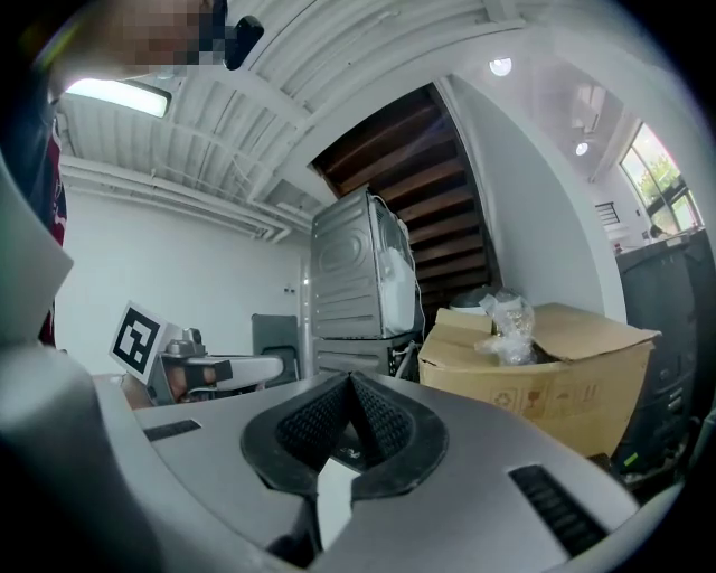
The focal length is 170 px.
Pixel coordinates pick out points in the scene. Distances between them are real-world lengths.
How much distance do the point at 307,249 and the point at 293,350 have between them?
66.68 inches

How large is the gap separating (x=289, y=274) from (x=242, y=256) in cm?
73.9

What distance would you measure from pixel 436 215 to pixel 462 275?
0.929m

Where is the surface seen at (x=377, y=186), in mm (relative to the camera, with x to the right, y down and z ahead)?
(197, -1005, 1548)

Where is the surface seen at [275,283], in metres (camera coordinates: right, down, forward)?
(-1.180, -0.036, 2.287)

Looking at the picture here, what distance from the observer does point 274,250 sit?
2377 mm

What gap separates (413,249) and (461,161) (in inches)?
43.17

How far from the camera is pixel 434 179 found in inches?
50.72

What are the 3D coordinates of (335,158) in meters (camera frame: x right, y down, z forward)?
(-0.224, -1.258, 1.423)

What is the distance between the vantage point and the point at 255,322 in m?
1.821

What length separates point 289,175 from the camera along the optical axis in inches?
55.33

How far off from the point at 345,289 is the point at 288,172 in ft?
4.446

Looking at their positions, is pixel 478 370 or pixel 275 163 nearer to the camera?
pixel 478 370

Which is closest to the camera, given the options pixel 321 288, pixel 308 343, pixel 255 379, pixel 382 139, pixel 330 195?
pixel 255 379

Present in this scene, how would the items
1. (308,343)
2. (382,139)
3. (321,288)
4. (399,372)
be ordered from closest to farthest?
(399,372) → (321,288) → (382,139) → (308,343)

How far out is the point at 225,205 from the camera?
4.902 ft

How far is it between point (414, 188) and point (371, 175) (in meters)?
0.418

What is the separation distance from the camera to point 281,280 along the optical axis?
7.775 ft

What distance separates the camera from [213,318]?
1.552 m

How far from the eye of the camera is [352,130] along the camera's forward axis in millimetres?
1304

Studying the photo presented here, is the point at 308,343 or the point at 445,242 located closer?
the point at 445,242

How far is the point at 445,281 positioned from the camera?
2150 mm

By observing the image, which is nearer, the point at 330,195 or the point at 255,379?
the point at 255,379
